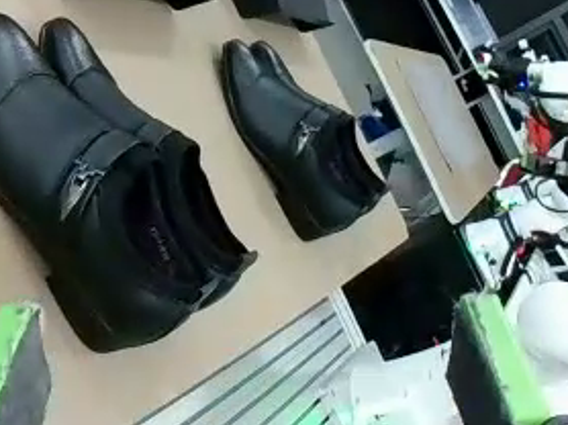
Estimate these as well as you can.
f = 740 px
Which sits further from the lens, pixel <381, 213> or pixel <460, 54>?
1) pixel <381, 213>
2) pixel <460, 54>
2)
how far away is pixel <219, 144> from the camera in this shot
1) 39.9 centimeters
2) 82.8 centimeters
2)
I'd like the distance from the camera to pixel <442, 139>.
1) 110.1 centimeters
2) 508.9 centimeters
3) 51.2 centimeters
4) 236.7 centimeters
4)
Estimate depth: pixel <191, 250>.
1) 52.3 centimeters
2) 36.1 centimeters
1)
